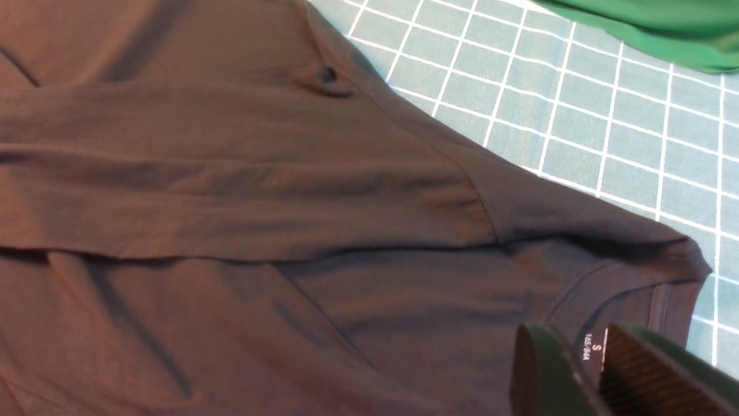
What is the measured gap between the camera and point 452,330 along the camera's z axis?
372 millimetres

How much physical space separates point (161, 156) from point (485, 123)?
0.856 feet

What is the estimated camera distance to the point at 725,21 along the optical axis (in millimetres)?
506

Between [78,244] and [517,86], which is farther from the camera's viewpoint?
[517,86]

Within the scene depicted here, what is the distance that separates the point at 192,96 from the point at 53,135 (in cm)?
10.5

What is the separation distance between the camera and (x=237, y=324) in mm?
365

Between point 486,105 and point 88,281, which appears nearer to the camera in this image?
point 88,281

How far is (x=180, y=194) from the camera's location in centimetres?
40.7

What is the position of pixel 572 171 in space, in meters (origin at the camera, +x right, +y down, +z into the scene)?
(0.166, -0.030, 0.446)

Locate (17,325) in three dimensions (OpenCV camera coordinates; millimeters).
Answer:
(-227, 76, 360)

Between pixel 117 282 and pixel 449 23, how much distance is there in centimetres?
36.4

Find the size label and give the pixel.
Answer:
(595, 349)

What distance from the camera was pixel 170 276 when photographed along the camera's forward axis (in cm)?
37.8

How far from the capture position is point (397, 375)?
1.169 feet

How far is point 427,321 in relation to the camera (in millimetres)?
375

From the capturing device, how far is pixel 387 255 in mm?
397

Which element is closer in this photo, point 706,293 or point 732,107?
point 706,293

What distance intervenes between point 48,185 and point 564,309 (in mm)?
380
